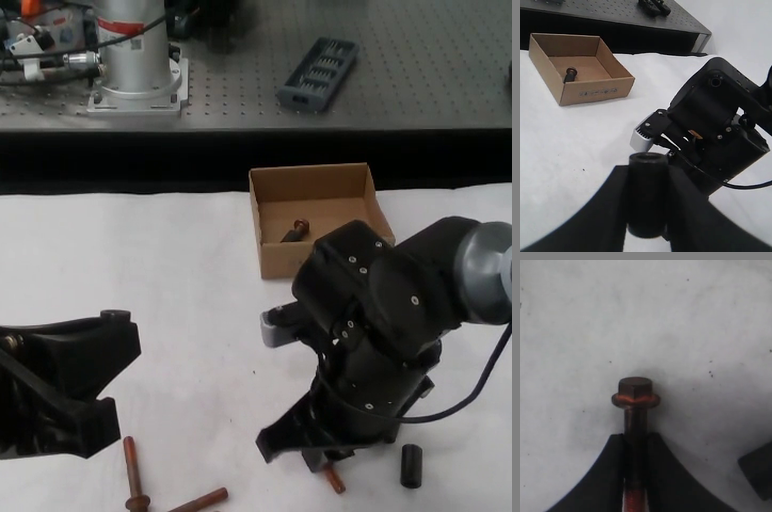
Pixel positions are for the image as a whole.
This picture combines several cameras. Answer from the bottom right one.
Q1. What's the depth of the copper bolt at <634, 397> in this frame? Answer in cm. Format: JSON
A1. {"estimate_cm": 9.9}

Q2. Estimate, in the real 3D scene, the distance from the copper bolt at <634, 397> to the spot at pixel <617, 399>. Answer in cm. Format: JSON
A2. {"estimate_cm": 0.8}

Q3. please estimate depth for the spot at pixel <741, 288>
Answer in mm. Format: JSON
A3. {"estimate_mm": 102}

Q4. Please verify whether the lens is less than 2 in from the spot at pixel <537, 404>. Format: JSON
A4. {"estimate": false}

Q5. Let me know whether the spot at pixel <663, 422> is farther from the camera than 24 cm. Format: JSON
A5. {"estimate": false}

